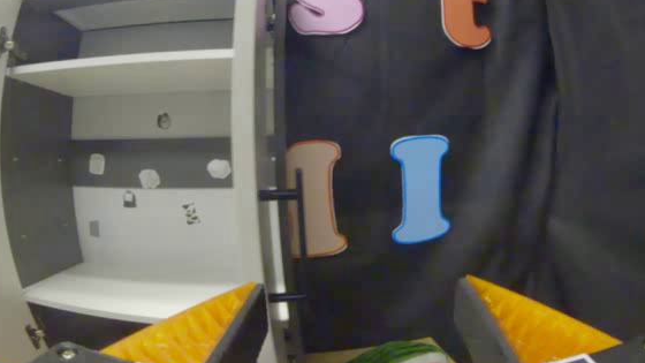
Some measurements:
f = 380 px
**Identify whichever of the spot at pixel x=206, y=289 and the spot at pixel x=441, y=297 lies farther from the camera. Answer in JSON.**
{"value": "spot at pixel x=441, y=297"}

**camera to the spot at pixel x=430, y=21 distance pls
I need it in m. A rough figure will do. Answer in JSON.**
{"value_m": 0.88}

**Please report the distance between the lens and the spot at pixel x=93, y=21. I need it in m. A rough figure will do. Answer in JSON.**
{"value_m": 0.63}

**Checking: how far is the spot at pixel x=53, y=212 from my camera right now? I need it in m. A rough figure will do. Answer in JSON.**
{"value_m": 0.63}

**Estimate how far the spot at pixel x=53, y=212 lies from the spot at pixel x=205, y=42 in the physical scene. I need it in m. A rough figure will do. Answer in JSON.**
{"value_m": 0.54}

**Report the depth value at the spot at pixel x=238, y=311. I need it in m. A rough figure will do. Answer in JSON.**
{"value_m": 0.13}

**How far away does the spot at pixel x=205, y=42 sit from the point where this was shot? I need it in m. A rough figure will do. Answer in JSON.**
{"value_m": 0.73}

